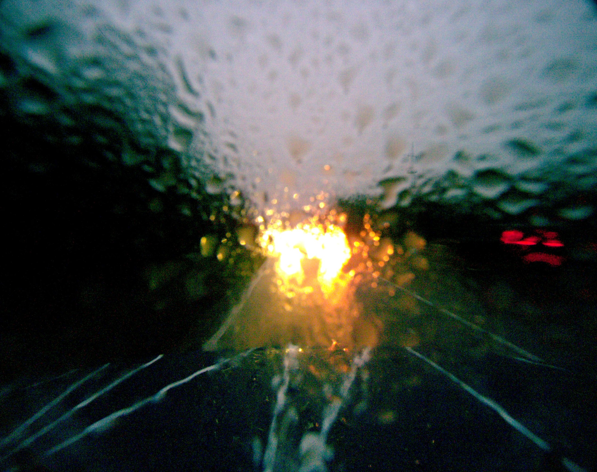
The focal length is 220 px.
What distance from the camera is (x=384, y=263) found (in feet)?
32.6

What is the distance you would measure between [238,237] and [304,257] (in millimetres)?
16287

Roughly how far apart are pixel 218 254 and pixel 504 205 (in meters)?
24.4

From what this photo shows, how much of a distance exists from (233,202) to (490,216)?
28.6 meters

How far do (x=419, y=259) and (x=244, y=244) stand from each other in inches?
946

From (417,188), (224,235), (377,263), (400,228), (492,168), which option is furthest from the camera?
(400,228)

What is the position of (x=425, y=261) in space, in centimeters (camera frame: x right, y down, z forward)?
(574, 114, 1030)

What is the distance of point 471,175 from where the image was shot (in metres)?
24.9

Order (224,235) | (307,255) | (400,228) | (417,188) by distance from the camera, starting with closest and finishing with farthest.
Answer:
(307,255), (224,235), (417,188), (400,228)

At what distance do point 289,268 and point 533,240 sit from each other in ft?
25.7

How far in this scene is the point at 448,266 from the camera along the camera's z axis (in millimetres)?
8787

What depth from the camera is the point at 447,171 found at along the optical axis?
5660cm

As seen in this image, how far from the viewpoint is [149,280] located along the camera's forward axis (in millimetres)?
8517

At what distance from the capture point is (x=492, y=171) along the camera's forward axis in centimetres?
2468

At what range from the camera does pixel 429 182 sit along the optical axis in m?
30.7

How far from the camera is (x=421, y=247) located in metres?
17.2

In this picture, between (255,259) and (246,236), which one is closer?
(255,259)

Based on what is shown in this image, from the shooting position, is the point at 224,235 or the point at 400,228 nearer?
the point at 224,235

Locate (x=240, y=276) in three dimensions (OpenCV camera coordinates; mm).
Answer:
(-2306, 1606, 8768)

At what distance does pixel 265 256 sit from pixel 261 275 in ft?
25.0

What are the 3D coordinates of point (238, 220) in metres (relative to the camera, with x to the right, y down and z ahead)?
(-7.27, -1.85, 26.56)

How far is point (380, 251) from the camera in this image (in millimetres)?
15037

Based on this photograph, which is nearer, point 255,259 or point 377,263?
point 377,263
